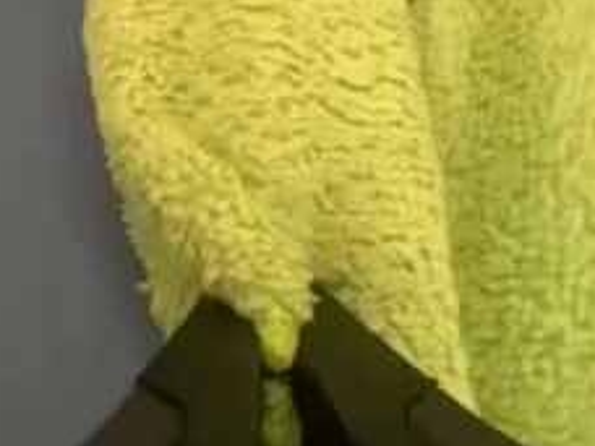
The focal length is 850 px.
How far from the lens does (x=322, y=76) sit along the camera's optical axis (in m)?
0.12

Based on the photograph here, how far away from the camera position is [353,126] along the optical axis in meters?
0.12

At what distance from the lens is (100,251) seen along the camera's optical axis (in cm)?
14.4

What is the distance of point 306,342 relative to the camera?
3.41 inches

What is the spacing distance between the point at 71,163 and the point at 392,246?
0.216 feet

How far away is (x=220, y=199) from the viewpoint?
0.11 metres

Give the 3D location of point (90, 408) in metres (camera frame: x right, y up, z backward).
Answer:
(-0.033, -0.030, -0.133)

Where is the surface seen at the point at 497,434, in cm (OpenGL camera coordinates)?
(1.5, -1.6, -7.0)

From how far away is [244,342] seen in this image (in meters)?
0.09

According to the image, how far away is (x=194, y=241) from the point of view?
0.339 ft

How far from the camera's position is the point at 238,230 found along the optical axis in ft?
0.34

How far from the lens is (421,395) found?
2.98 inches

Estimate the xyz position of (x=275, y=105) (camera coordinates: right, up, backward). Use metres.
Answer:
(-0.003, 0.016, -0.118)
